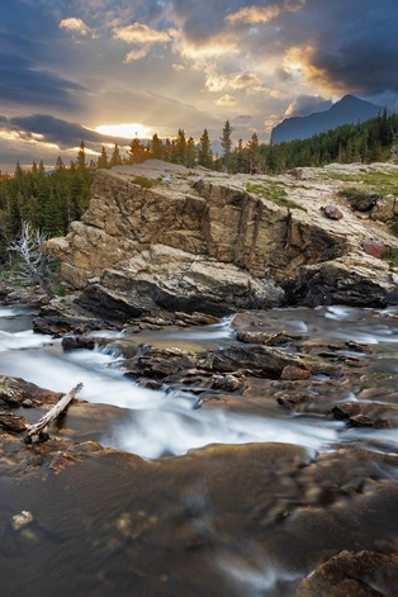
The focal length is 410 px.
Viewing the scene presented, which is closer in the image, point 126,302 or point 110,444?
point 110,444

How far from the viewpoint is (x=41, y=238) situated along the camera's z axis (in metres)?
56.5

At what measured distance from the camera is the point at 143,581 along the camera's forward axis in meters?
6.09

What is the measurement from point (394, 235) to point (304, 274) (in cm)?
959

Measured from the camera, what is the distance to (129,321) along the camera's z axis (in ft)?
98.8

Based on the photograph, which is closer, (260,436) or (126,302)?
(260,436)

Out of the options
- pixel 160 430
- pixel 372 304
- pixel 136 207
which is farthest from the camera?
pixel 136 207

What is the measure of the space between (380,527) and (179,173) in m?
46.0

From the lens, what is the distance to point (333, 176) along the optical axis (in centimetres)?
5043

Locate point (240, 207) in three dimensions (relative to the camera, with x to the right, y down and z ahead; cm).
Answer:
(372, -834, 3697)

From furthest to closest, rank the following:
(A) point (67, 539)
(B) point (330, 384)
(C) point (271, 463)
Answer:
1. (B) point (330, 384)
2. (C) point (271, 463)
3. (A) point (67, 539)

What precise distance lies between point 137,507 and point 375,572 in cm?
392

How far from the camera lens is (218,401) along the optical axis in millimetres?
12644

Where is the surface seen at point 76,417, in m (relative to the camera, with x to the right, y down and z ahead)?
(-3.33, 3.21, 11.59)

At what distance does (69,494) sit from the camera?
7910 millimetres

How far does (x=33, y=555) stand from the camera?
649cm

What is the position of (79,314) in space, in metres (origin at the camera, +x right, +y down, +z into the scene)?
(-9.45, 1.19, 33.04)

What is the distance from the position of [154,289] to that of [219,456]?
2349 centimetres

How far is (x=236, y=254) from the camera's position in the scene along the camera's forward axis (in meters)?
35.8

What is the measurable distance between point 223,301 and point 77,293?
15.8 meters

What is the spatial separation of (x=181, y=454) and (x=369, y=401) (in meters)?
6.14

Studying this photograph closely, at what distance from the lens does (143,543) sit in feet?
22.3
